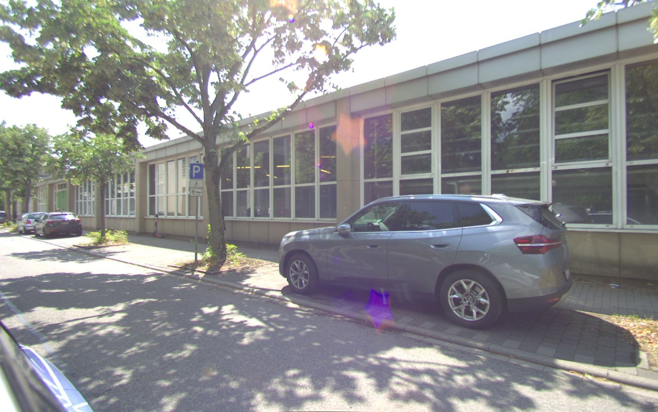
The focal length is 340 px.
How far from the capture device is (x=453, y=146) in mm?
8765

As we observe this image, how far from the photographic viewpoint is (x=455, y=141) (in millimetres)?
8802

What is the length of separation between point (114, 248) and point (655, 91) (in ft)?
56.5

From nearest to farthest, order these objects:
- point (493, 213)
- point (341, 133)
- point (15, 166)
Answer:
point (493, 213)
point (341, 133)
point (15, 166)

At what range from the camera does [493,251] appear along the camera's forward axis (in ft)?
13.1

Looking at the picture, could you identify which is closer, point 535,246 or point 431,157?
point 535,246

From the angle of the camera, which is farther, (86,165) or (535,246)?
(86,165)

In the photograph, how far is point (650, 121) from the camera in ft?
20.7

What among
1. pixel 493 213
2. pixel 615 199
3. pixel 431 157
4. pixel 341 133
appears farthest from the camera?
pixel 341 133

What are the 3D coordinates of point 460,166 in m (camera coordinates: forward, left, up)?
(8.60, -3.43, 0.94)

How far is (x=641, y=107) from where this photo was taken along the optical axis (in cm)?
636

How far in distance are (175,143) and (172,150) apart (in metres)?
0.60

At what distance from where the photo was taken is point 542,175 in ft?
23.5

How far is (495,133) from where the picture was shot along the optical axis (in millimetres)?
7818

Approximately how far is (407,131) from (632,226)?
16.6 feet

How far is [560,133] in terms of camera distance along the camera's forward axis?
7.02 metres

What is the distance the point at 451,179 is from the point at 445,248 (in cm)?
502

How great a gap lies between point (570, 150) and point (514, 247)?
187 inches

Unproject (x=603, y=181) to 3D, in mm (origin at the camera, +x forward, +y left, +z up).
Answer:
(6754, -5526, 448)

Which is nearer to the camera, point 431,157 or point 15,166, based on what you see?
point 431,157

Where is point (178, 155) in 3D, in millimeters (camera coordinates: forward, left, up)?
(16771, 7124, 2371)

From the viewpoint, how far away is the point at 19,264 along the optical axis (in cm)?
1023

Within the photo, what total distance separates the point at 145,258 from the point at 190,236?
542cm
